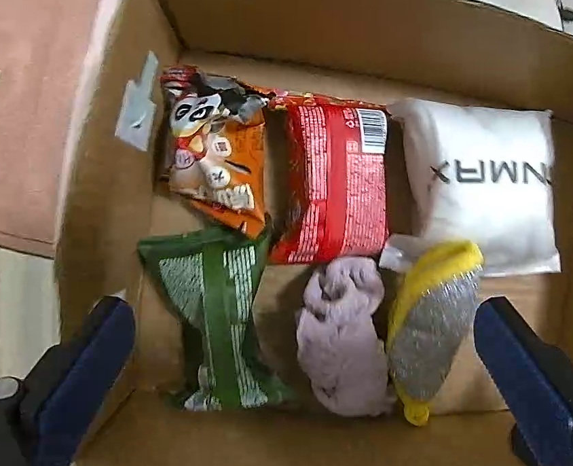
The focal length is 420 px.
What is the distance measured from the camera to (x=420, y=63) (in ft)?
0.728

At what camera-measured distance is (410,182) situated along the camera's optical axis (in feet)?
0.760

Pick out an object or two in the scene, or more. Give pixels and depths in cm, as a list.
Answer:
- green packet (218, 315): 21.2 cm
- glitter pouch (429, 322): 21.0 cm
- white pouch (487, 186): 20.5 cm
- lilac cloth (344, 342): 22.1 cm
- red packet (337, 186): 22.3 cm
- panda bag (218, 159): 21.0 cm

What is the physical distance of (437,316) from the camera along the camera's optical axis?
0.676 feet

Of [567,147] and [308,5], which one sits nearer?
[308,5]

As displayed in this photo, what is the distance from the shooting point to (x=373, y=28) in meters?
0.192

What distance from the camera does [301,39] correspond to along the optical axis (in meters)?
0.215

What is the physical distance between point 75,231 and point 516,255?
0.237m

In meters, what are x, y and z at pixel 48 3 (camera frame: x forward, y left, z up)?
(0.250, 0.190, 0.171)

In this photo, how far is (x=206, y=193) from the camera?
0.717 ft

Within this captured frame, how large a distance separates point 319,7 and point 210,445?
9.20 inches

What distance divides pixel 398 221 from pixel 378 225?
0.066 feet

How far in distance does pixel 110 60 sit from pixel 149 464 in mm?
189

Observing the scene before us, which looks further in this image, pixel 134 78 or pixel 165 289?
pixel 165 289

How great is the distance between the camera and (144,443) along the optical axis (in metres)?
0.194

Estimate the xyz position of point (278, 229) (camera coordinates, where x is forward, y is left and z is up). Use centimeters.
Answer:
(25.4, 0.5, 0.2)

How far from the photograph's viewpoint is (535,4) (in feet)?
1.813

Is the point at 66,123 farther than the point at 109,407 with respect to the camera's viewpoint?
Yes
